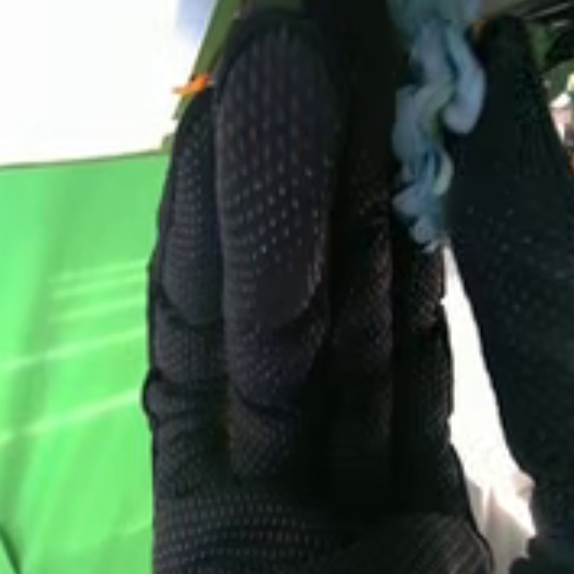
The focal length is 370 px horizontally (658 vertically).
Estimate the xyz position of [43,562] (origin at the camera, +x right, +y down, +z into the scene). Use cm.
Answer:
(-68.5, 43.8, 108.2)

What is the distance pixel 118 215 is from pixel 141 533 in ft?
1.85

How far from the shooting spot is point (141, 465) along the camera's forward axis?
1.18m

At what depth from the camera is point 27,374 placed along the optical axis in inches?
41.86

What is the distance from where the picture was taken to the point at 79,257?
3.587 feet

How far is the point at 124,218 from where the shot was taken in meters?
1.13

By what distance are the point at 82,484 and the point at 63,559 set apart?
0.404 ft

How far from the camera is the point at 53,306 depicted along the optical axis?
3.536ft

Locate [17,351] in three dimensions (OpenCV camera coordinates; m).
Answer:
(-0.739, 0.100, 1.055)

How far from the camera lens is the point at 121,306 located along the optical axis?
3.751 feet

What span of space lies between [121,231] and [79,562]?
0.56m

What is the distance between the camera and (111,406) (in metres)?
1.15

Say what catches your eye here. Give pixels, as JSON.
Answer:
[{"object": "pale blue flower", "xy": [429, 95]}]

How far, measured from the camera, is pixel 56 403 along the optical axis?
109.0 centimetres

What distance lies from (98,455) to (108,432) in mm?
44
